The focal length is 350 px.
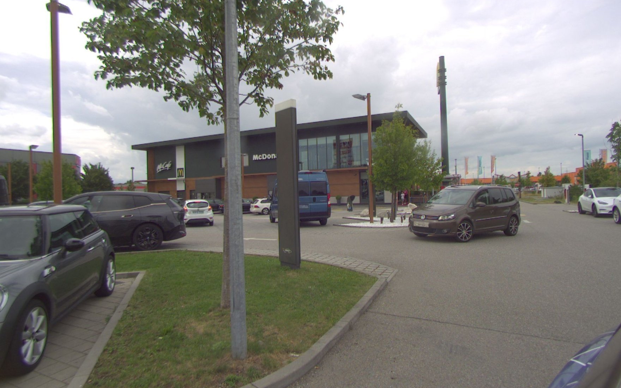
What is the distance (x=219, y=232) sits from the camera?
46.2ft

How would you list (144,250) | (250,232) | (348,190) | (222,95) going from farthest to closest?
(348,190) → (250,232) → (144,250) → (222,95)

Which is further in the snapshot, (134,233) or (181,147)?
(181,147)

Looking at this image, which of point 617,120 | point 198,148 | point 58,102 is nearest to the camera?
point 58,102

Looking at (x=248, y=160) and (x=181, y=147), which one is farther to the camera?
(x=181, y=147)

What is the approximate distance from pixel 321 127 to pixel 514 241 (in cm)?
3178

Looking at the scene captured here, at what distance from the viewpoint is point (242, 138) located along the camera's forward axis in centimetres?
310

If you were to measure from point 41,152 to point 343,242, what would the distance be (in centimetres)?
9151

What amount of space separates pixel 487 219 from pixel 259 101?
343 inches

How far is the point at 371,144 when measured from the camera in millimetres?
16384

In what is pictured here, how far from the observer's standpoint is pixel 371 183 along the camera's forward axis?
1641cm

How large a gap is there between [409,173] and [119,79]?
1334 centimetres

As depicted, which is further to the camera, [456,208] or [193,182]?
[193,182]

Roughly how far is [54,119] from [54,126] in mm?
153

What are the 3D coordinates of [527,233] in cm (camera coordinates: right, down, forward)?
(734, 127, 1210)

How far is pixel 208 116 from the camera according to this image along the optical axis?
4.97 metres

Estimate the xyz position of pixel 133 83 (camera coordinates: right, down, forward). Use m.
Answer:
(-2.02, -1.21, 3.91)

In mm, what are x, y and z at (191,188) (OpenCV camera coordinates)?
(-17022, -758, 49537)

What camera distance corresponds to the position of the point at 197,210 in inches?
724

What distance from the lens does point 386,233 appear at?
1236 cm

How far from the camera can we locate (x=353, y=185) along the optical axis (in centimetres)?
3933

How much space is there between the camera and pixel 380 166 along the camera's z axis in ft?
51.6

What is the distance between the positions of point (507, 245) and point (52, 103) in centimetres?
1166
